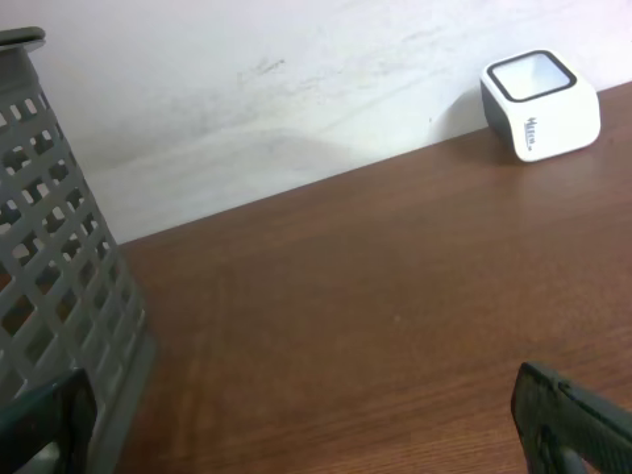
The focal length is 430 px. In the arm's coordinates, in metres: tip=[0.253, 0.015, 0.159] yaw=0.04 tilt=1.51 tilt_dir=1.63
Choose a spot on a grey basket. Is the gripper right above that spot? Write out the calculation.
Grey basket: pixel (13, 308)
Where the gripper would land: below the picture
Gap right in the picture ~ -0.184 m
Gap up in the picture ~ 0.122 m
Picture right, in the arm's axes = (cos(yaw), sin(yaw)) = (cos(0.04), sin(0.04)) = (0.999, 0.040)
Picture up, in the arm's axes = (-sin(yaw), cos(yaw)) = (-0.040, 0.999)
Move = gap right * picture right + gap up * picture up = -0.184 * (0.999, 0.040) + 0.122 * (-0.040, 0.999) = (-0.189, 0.115) m
New position = tip + move = (0.253, 0.015) + (-0.189, 0.115) = (0.064, 0.130) m
Distance to move = sqrt((-0.189)**2 + 0.115**2) = 0.221 m
Lined up (within 0.02 m)? 0.221 >= 0.02, so no
